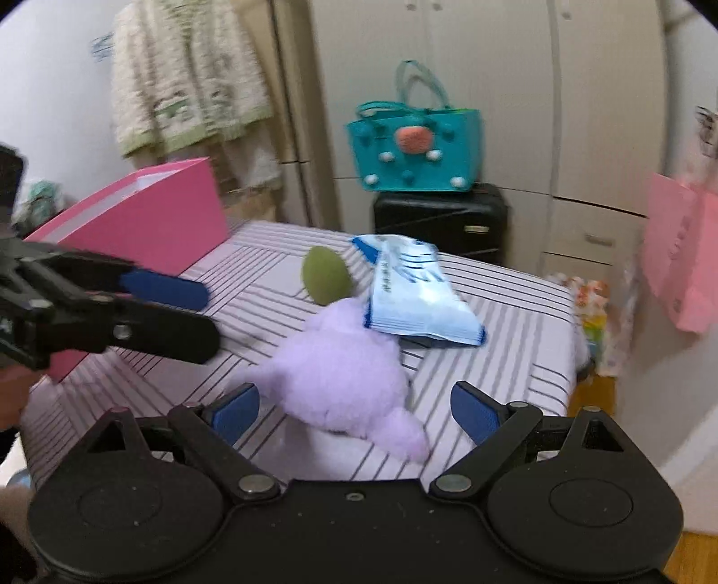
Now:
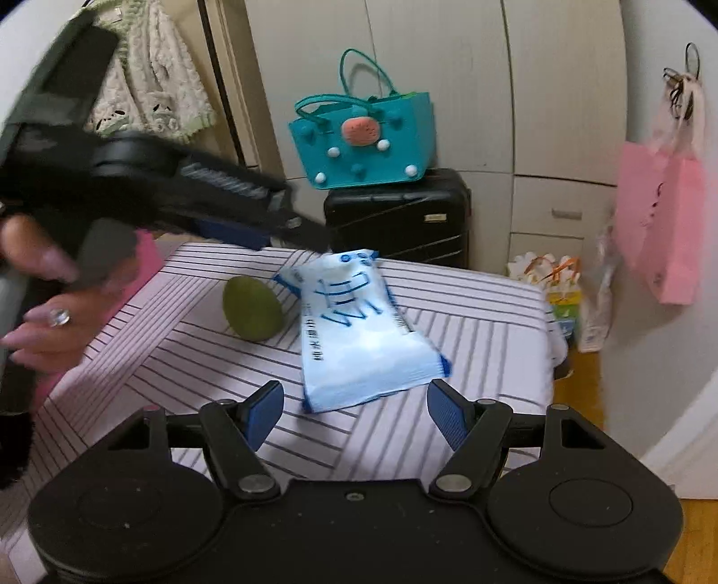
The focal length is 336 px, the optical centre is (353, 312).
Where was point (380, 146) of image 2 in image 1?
[432, 156]
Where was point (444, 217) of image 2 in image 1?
[484, 229]
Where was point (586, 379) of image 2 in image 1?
[601, 402]
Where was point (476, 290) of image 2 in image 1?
[516, 284]
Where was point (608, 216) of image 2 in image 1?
[637, 244]
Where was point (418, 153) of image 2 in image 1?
[466, 166]
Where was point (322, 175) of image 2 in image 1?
[374, 177]
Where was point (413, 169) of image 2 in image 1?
[460, 180]
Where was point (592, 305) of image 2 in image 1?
[615, 330]
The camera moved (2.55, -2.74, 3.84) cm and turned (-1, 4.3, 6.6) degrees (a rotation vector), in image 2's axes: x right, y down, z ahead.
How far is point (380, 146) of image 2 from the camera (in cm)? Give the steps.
In image 1: (432, 156)
Lens distortion: too large to triangulate
Estimated depth ≈ 68.3 cm
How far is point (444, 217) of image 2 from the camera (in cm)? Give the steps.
In image 1: (484, 229)
Lens distortion: too large to triangulate
Estimated depth ≈ 73.5 cm
